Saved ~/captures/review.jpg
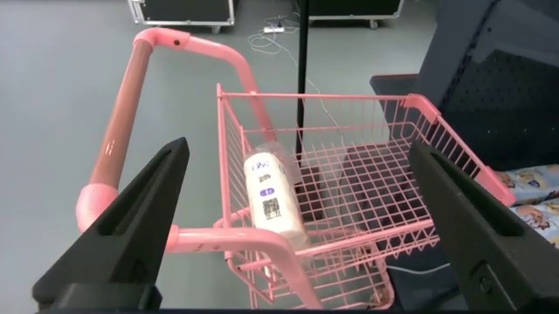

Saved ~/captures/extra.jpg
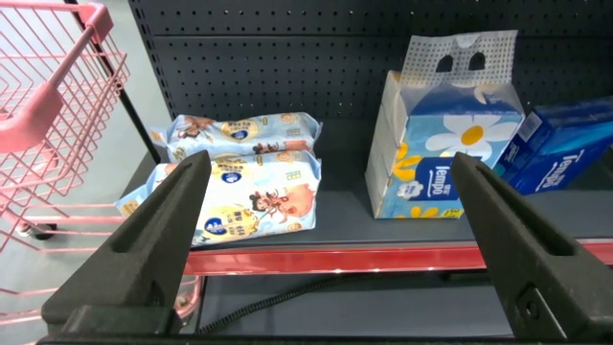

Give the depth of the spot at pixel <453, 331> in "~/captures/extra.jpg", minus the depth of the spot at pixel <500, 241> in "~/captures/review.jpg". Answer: 667 millimeters
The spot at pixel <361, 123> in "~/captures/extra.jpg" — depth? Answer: roughly 631 millimeters
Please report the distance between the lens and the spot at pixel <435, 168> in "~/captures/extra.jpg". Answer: roughly 400 millimeters
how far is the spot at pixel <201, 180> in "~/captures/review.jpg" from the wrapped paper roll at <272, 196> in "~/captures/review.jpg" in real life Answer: roughly 965 millimeters
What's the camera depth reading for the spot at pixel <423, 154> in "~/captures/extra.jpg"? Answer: roughly 381 millimeters
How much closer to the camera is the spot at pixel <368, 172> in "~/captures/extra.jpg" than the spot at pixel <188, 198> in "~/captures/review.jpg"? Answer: 764 millimeters
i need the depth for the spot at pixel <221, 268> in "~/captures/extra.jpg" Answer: roughly 445 millimeters
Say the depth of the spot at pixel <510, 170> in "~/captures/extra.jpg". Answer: roughly 481 millimeters
